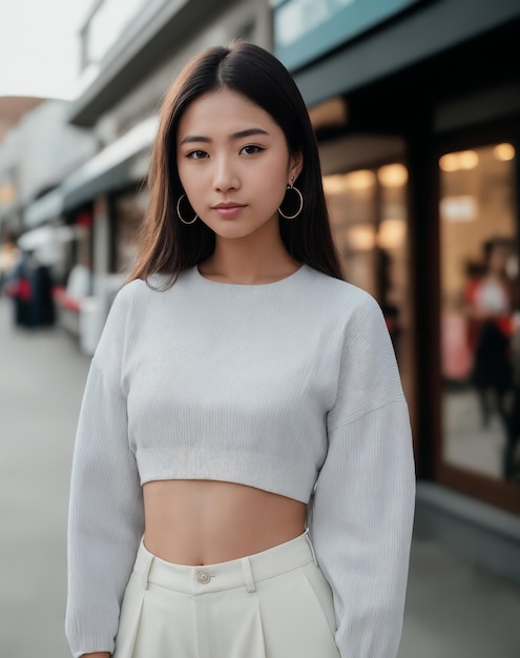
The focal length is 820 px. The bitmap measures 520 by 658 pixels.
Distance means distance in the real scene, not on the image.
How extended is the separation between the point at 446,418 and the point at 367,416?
4244 millimetres

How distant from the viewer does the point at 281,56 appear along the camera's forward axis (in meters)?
5.68

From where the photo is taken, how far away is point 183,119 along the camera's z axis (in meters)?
1.53

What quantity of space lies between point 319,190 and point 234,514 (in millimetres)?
660

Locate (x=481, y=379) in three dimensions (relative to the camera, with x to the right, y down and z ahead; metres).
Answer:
(1.41, 0.32, 5.20)

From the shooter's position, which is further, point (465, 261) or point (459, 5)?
point (465, 261)

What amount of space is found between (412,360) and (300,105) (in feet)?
14.2

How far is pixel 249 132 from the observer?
4.81 feet

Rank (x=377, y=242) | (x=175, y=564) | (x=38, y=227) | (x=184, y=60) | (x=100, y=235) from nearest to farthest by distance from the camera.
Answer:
(x=175, y=564)
(x=377, y=242)
(x=184, y=60)
(x=100, y=235)
(x=38, y=227)

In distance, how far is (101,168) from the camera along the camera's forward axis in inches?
470

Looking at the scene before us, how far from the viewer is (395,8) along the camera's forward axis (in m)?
3.89

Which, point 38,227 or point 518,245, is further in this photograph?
point 38,227

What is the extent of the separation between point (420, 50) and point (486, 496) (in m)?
2.76

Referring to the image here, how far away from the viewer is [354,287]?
158cm

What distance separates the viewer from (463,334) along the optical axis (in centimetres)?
534

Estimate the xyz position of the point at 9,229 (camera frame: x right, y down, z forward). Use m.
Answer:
(-16.08, -6.39, 52.69)

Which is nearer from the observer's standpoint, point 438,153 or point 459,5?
point 459,5

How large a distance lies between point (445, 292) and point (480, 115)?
118 cm

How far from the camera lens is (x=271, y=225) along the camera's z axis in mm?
1642

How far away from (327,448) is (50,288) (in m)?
18.6

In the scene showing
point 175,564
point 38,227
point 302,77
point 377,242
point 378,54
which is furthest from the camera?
point 38,227

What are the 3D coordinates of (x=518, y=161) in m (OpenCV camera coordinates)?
(1.49, -0.97, 4.73)

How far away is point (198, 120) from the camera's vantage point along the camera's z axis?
1.49 metres
